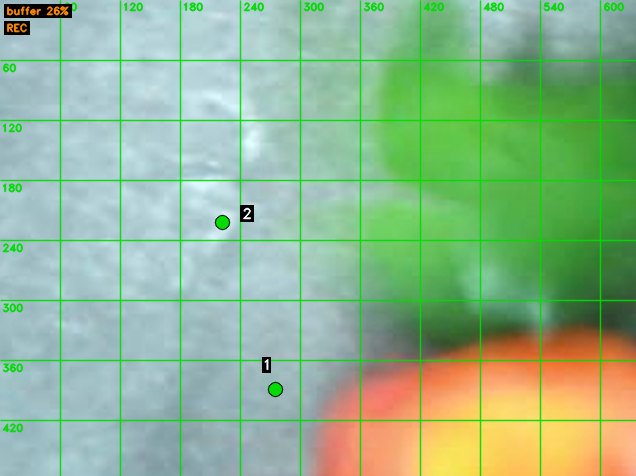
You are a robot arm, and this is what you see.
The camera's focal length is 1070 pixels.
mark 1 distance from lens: 14 cm.
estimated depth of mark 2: 15 cm.
